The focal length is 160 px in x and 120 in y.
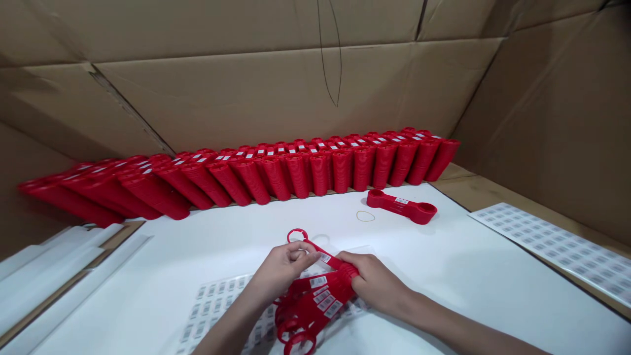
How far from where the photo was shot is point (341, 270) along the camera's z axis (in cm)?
24.2

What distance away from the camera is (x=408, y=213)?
374 millimetres

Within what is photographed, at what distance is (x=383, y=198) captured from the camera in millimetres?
389

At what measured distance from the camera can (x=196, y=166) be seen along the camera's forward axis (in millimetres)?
373

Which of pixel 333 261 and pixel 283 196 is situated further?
pixel 283 196

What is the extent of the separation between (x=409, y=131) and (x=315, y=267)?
0.552 m

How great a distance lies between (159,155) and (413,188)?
2.547ft

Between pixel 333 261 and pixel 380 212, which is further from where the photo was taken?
pixel 380 212

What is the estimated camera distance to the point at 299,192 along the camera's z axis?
0.467 meters

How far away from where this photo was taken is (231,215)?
1.459ft

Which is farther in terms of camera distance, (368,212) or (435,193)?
(435,193)

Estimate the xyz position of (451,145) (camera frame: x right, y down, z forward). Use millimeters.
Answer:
(338, -104, 412)

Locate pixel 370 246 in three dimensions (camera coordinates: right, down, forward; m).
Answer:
(0.101, 0.192, 0.325)

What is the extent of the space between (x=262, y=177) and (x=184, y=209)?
0.873 feet

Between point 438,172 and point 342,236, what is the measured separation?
0.373 metres

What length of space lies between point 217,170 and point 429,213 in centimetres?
48.7

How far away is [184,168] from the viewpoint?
361 mm

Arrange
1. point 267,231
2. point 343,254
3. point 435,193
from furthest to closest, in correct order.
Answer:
point 435,193, point 267,231, point 343,254

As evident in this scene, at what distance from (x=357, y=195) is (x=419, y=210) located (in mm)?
171

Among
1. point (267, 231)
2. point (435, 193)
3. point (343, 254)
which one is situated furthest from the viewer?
point (435, 193)

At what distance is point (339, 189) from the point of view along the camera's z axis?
1.592 ft

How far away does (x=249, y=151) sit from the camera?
0.461m

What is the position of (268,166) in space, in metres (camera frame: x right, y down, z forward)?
(-0.129, -0.029, 0.387)
